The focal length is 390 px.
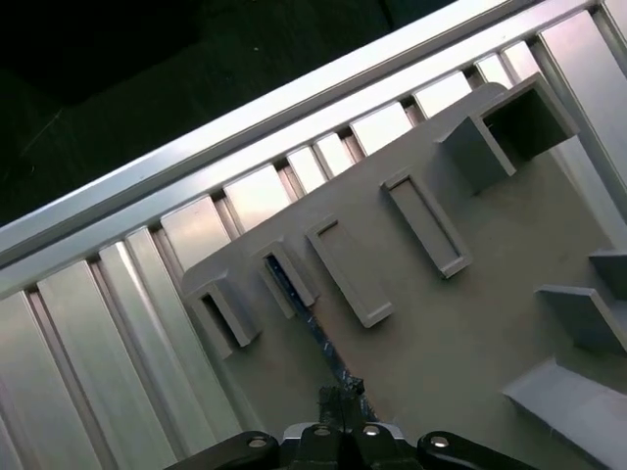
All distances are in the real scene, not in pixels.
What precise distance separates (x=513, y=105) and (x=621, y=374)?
149 millimetres

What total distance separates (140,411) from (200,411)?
0.03 m

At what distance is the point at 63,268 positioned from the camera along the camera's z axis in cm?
21.7

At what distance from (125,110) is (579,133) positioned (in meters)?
1.15

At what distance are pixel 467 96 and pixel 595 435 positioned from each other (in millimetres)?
167

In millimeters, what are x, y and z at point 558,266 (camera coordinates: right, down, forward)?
(130, 14, 202)

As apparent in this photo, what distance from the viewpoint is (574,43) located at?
0.708ft

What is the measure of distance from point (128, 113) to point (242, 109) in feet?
3.38

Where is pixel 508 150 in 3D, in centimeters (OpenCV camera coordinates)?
(10.6, -4.8, 20.7)

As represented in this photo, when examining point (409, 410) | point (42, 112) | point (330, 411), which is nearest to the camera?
point (330, 411)

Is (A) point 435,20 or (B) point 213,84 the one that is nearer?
(A) point 435,20

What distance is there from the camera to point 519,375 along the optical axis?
0.656 feet

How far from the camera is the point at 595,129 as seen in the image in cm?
21.3

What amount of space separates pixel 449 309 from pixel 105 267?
19.0 cm

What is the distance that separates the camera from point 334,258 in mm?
195

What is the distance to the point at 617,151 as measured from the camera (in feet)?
0.69

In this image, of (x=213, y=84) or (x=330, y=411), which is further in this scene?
(x=213, y=84)

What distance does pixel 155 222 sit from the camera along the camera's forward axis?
8.60 inches

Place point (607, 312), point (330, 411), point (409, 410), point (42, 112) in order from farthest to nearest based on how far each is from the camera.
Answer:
point (42, 112)
point (409, 410)
point (607, 312)
point (330, 411)

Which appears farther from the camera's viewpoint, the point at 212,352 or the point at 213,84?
the point at 213,84

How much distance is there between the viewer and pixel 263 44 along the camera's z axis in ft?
3.59

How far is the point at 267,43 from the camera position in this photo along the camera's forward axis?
1095 millimetres

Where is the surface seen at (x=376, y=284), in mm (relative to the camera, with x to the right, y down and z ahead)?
(32, 22, 194)
